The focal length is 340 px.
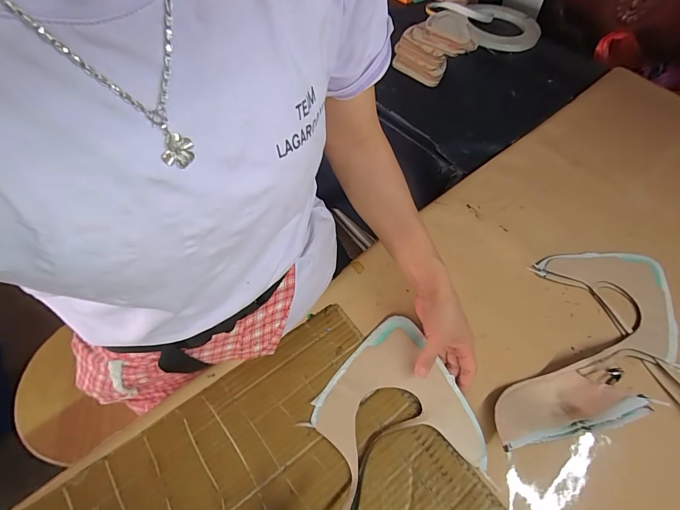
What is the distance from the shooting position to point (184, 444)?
401mm

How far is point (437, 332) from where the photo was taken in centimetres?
39.5

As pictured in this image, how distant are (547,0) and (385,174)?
45.83 inches

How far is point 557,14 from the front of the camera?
1.106m

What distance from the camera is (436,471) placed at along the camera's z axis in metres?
0.383

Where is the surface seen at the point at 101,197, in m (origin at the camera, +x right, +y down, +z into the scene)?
(-0.120, -0.029, 0.182)

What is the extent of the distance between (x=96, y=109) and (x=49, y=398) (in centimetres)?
66.3

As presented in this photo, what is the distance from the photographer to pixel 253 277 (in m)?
0.323

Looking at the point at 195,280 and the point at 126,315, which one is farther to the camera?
the point at 126,315

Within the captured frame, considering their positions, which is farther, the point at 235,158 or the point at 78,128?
the point at 235,158

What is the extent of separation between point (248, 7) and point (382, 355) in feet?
1.280

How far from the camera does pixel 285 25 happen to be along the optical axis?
0.200 metres

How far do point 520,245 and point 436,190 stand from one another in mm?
237

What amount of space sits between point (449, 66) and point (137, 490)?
3.223ft

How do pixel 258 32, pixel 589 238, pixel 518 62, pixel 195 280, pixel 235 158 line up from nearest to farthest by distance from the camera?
pixel 258 32 < pixel 235 158 < pixel 195 280 < pixel 589 238 < pixel 518 62

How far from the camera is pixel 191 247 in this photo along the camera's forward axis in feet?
0.771

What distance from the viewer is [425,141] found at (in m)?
0.722

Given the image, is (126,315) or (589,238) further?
(589,238)

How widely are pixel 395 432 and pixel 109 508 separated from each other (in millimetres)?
321

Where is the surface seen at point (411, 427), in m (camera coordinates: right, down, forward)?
(0.090, 0.214, 0.410)

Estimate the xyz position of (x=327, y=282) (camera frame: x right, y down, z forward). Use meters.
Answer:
(-0.015, 0.037, 0.453)

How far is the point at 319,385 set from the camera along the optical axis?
1.428ft

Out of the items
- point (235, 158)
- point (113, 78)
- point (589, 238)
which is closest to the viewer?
point (113, 78)
